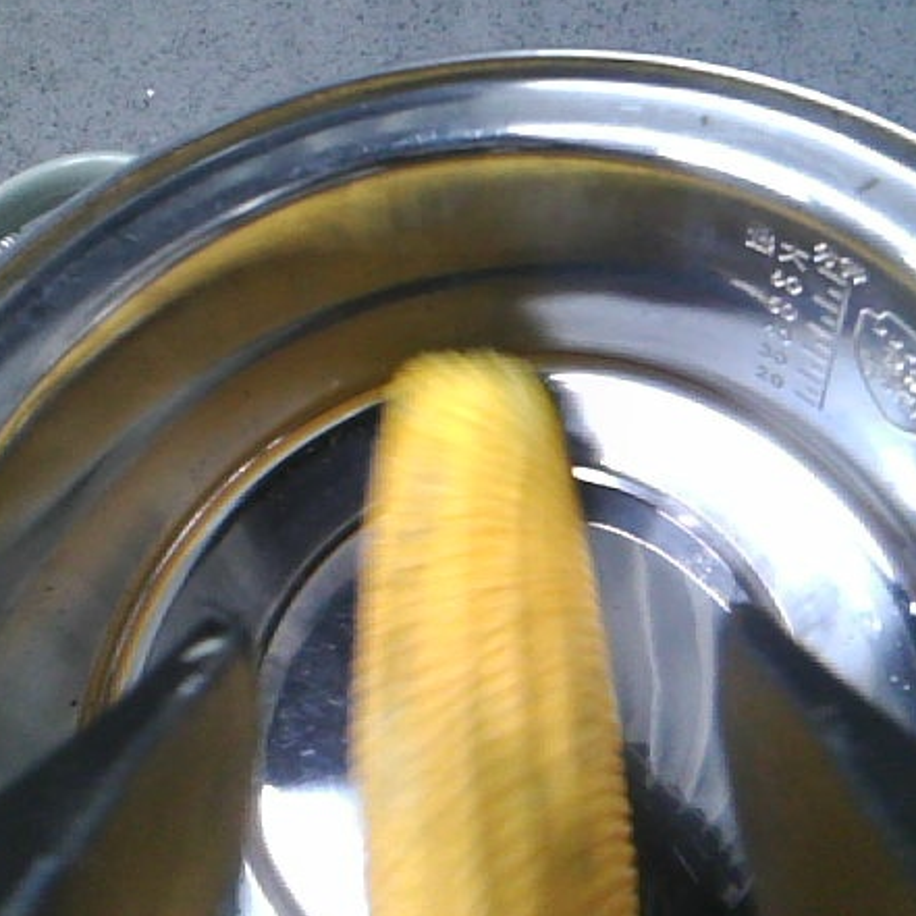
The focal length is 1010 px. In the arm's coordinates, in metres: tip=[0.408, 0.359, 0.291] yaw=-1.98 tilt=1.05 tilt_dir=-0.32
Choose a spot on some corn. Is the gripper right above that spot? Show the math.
Corn: at (487, 761)
Spot straight below the gripper: (546, 841)
Error right in the picture ≈ -0.008 m
Error up in the picture ≈ 0.012 m
Picture right, in the arm's axes = (cos(yaw), sin(yaw)) = (cos(-1.98), sin(-1.98)) = (-0.398, -0.917)
Picture up, in the arm's axes = (-sin(yaw), cos(yaw)) = (0.917, -0.398)
Move = error right × picture right + error up × picture up = -0.008 × (-0.398, -0.917) + 0.012 × (0.917, -0.398) = (0.014, 0.003) m
New position = tip + move = (0.408, 0.359) + (0.014, 0.003) = (0.422, 0.362) m
Length of the move = √(0.014² + 0.003²) = 0.014 m
Lined up (within 0.02 m)? 0.014 < 0.02, so yes
